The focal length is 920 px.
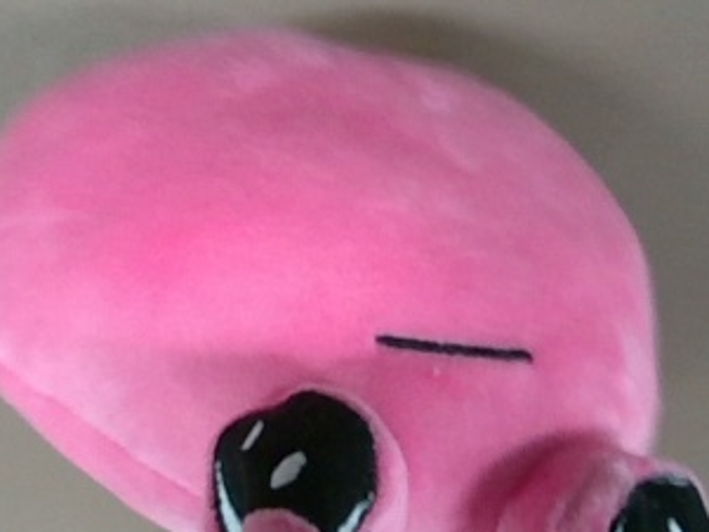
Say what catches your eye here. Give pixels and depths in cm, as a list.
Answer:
- hot-pink blob-shaped pink toy (288, 229): 20.0 cm

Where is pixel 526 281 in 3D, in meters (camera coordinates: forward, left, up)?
(0.200, -0.038, -0.003)

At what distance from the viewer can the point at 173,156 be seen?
0.224 metres

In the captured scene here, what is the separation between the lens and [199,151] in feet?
0.732

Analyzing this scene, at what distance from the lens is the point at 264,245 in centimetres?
19.8

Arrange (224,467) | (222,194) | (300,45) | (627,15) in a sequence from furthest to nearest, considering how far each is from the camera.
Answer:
(627,15) > (300,45) > (222,194) > (224,467)

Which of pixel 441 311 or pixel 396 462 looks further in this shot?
pixel 441 311

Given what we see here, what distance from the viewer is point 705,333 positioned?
1.200 ft

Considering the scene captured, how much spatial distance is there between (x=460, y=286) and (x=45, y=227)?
102 millimetres

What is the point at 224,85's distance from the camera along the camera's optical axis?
0.248 metres

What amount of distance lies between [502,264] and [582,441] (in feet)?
0.137

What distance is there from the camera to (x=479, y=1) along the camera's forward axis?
313 millimetres

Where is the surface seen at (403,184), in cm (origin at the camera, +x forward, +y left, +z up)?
(21.0, -1.1, 1.9)

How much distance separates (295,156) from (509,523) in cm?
9.6

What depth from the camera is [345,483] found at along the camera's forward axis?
0.152m

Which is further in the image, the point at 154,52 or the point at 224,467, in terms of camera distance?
the point at 154,52

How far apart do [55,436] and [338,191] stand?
8.4cm

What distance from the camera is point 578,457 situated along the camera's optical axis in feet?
0.583
